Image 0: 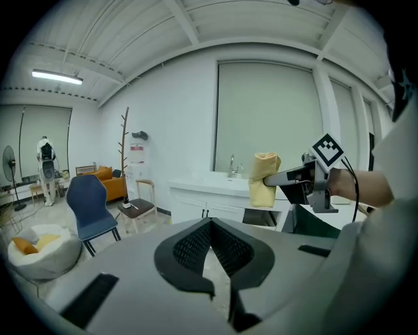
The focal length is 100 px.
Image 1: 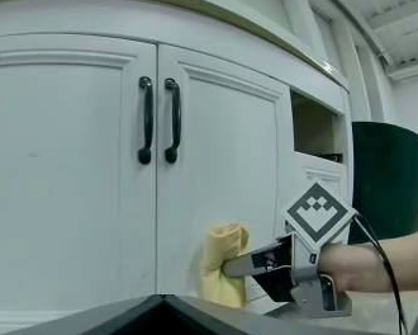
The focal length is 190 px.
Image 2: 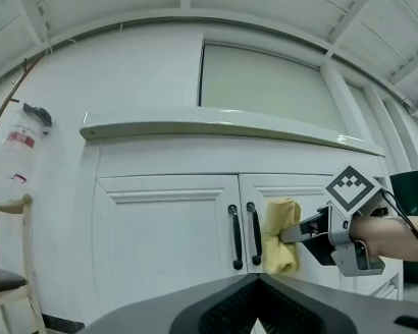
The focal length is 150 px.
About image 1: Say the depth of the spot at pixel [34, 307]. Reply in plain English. The depth is 140 millimeters.
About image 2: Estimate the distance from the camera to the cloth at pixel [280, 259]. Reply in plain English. The camera is 223 millimeters from the cloth at pixel [280, 259].
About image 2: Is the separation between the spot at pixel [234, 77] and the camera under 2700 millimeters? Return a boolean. True
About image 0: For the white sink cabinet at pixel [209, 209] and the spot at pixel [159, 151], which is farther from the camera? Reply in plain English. That would be the spot at pixel [159, 151].
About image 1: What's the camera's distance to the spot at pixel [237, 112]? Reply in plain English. The depth is 340 millimeters.
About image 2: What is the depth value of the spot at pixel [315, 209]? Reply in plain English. 292 millimeters from the camera.
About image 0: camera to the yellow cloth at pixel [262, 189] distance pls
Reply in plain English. The depth is 237 millimeters.
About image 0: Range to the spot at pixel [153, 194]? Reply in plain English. Roughly 1080 millimeters.
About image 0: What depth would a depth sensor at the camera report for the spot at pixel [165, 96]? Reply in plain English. About 1331 millimeters from the camera.
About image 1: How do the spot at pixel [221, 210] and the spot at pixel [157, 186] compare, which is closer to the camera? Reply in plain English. The spot at pixel [157, 186].
